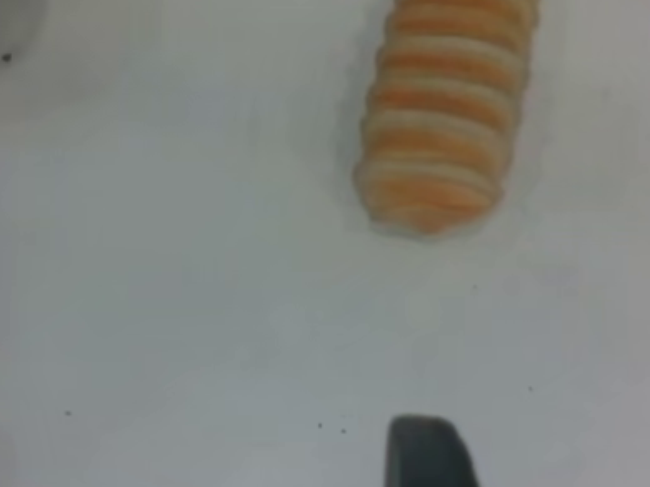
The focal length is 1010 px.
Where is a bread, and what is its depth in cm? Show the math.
Position in the image: (452, 60)
Endpoints: (378, 57), (524, 88)
Size in the image = sqrt((524 - 378)^2 + (88 - 57)^2) = 149 px
Actual size: about 6.1 cm
Distance = focal length * actual size / size in the image = 1010 * 6.1 / 149 = 41.3 cm
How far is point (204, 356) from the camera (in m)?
0.428
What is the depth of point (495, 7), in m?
0.421
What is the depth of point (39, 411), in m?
0.428
